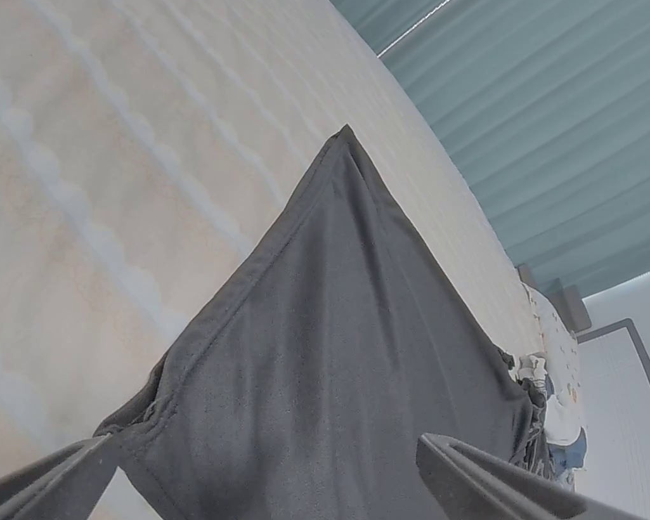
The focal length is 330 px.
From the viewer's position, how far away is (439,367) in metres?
0.372

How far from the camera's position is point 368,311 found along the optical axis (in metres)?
0.297

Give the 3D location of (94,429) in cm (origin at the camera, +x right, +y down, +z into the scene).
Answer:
(-9.4, 7.1, 10.5)

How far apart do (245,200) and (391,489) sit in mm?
251

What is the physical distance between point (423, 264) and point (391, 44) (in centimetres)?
143.5

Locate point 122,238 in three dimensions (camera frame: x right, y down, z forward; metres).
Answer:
(-0.103, -0.012, 0.149)

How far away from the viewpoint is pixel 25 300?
0.329ft

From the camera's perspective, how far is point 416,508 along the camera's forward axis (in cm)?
23.8

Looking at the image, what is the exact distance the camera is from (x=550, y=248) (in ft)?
5.551

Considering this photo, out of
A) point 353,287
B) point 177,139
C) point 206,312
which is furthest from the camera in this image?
point 353,287

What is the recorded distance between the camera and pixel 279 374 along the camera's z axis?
18.6cm

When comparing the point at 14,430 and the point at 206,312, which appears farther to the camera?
the point at 206,312

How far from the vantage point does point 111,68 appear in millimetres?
186

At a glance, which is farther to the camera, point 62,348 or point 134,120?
point 134,120

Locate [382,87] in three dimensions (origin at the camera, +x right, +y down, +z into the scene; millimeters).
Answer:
(168, -475, 866)

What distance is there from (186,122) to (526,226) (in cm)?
188.3

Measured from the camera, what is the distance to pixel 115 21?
0.682ft

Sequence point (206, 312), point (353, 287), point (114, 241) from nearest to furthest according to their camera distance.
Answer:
point (114, 241) → point (206, 312) → point (353, 287)

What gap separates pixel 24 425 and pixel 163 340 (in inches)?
2.91

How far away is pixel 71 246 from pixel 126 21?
0.230m

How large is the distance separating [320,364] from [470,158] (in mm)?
1674

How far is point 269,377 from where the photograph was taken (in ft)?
0.588

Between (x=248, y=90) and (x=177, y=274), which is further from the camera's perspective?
(x=248, y=90)
